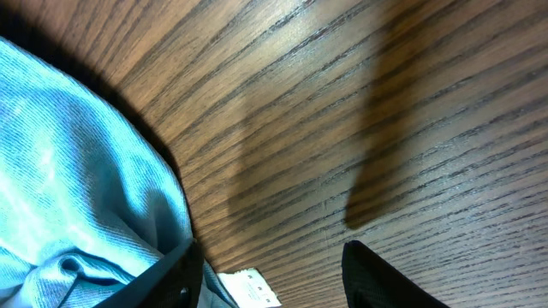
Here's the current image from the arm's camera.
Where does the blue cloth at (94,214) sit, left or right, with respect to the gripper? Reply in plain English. It's left for the blue cloth.
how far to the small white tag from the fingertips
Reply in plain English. Around 2.1 inches, I'd say.
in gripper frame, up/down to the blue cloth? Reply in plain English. Around 0.5 inches up, I think.
